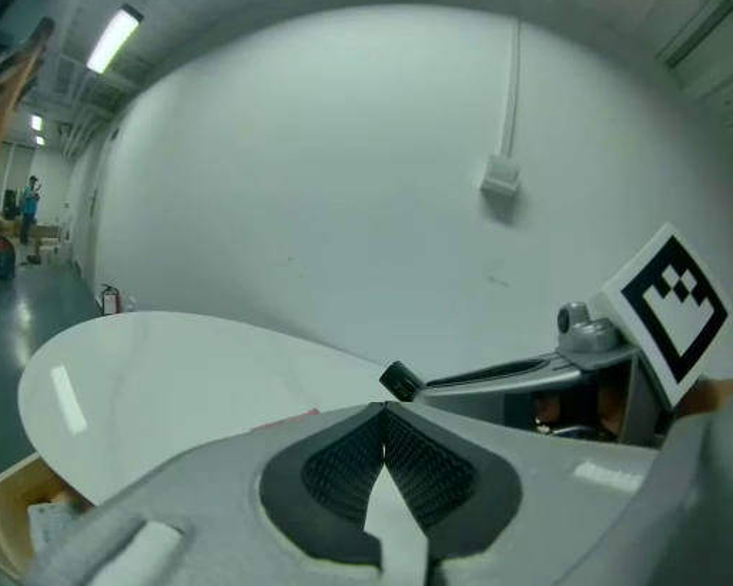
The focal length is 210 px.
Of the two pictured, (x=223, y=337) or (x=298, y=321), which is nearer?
(x=223, y=337)

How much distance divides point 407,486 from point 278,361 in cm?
45.8

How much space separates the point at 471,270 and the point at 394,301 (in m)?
0.212

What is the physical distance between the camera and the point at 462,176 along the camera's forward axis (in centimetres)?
48.6

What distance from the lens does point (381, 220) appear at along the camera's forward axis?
21.66 inches

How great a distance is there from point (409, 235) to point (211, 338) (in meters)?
0.554

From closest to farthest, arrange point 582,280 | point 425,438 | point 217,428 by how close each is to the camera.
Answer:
point 425,438 < point 217,428 < point 582,280

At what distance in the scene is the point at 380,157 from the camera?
541 millimetres

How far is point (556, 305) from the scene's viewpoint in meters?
0.439

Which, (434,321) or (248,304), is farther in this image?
(248,304)

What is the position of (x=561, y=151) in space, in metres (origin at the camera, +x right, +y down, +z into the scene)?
(0.531, -0.406, 0.401)

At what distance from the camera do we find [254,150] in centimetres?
66.2

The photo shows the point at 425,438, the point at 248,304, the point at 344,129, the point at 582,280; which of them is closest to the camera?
the point at 425,438

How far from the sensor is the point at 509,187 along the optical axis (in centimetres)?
42.5

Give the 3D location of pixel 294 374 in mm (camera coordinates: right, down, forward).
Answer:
(-156, 173, 439)

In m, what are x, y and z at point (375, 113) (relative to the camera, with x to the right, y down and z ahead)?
(0.016, -0.534, 0.536)

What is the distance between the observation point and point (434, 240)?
1.697 feet

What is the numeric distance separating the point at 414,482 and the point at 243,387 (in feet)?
1.254

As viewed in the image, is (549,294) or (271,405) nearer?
(271,405)

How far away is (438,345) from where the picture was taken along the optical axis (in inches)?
20.83

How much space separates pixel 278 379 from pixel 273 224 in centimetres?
47.0

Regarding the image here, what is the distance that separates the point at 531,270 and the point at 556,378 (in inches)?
19.90

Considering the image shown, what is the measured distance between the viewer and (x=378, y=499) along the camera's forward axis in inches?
8.16
